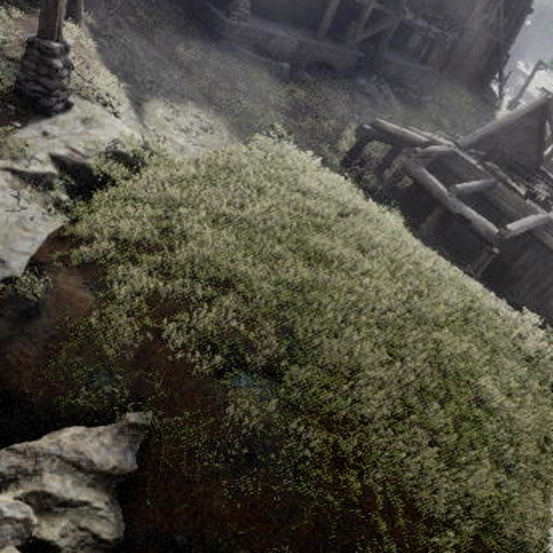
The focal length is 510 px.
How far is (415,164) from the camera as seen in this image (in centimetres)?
1737

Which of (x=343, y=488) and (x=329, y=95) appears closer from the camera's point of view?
(x=343, y=488)

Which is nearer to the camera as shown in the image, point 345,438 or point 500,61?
point 345,438

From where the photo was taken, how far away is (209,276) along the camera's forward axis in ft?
24.7

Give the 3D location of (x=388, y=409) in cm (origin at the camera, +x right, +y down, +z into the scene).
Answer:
(157, 181, 704)

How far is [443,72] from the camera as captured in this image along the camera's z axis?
32.1 m

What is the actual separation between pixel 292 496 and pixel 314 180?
5.96 m

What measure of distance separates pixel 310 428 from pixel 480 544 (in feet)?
8.82

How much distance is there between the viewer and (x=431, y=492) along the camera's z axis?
21.9 ft

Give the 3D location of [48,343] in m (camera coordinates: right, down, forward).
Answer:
(-2.70, 0.78, 6.80)

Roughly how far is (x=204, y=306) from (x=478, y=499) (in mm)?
4501

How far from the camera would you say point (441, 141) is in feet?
63.2

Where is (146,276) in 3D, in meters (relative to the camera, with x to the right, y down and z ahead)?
(-1.72, -0.03, 7.39)

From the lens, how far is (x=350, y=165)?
785 inches

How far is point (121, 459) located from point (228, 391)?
1344 mm

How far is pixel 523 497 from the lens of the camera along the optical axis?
23.0ft

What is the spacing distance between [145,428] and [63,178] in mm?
4978

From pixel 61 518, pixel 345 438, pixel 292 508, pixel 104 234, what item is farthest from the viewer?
pixel 104 234

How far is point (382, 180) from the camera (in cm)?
2097

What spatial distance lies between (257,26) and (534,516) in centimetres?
2116

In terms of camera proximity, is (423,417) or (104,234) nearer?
(423,417)

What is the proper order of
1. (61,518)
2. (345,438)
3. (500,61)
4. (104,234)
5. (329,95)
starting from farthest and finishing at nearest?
(500,61) > (329,95) > (104,234) > (345,438) > (61,518)

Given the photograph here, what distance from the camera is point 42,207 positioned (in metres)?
8.62
